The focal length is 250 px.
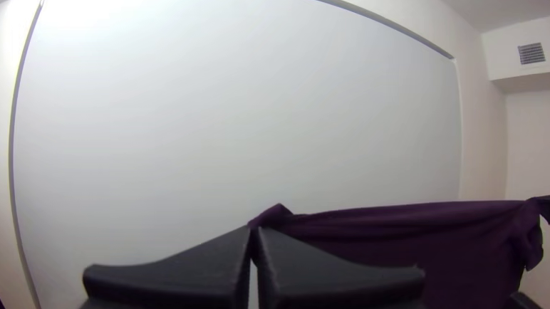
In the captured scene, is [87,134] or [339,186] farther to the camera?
[339,186]

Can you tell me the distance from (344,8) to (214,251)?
0.957 metres

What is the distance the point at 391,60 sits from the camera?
2.646ft

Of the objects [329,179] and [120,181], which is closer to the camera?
[120,181]

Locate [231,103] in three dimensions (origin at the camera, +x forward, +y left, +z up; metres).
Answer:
(0.657, 0.118, 0.140)

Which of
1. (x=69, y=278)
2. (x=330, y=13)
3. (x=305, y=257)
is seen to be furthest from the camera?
(x=330, y=13)

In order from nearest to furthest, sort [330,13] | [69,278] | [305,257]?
1. [305,257]
2. [69,278]
3. [330,13]

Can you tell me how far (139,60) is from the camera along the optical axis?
589mm

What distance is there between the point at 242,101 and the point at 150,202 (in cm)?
37.5

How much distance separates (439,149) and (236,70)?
843 mm

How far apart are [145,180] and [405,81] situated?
946 mm

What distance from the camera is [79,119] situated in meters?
0.538

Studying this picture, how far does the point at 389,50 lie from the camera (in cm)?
80.7

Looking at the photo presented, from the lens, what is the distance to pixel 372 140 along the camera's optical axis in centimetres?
77.0

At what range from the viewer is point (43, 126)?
0.499m

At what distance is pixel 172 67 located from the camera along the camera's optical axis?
24.22 inches

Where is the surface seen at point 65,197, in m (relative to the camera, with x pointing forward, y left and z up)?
(0.519, 0.609, -0.119)

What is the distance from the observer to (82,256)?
525 mm

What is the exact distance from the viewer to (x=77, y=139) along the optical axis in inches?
21.08

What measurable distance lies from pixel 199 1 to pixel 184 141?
1.477 ft

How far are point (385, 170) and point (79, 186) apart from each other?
968 mm

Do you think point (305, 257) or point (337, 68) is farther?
point (337, 68)

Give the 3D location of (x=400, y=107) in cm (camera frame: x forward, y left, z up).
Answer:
(80.7, -45.9, 17.6)
